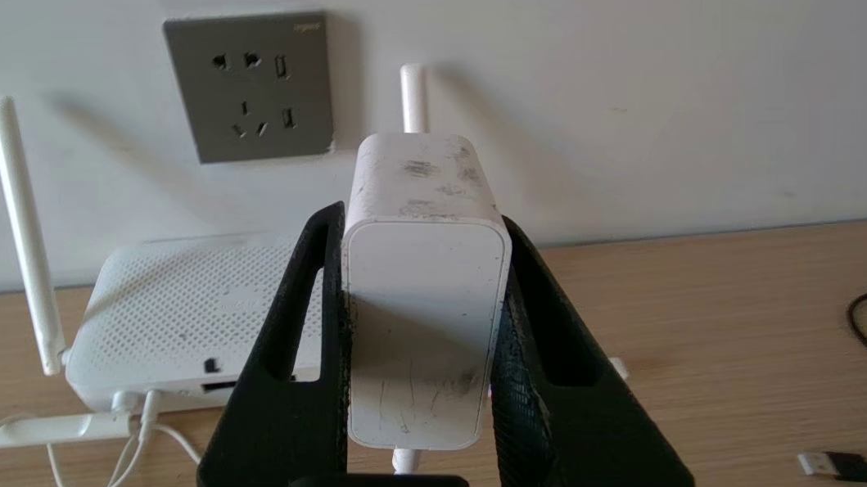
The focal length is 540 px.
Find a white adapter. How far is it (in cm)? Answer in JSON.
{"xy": [425, 232], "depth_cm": 8.7}
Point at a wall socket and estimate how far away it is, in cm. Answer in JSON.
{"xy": [250, 60], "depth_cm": 29.1}
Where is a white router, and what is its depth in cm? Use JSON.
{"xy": [181, 298], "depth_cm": 33.4}
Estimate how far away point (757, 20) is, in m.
0.31
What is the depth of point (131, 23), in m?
0.28
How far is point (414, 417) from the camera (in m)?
0.11
